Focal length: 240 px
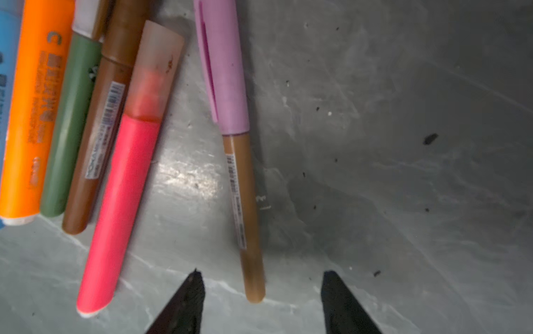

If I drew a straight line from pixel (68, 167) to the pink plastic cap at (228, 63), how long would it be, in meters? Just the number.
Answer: 0.085
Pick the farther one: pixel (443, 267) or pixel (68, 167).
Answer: pixel (443, 267)
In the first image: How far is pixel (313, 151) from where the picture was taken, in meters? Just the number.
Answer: 0.111
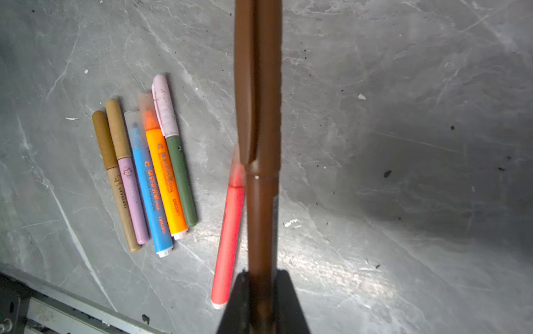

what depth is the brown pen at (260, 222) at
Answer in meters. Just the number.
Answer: 0.078
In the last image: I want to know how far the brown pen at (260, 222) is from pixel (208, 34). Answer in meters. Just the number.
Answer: 0.203
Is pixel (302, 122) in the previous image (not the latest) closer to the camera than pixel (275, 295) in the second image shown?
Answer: no
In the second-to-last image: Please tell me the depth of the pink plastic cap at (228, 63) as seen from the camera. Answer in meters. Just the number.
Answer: 0.092
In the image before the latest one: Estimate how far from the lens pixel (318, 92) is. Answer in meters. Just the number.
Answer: 0.104
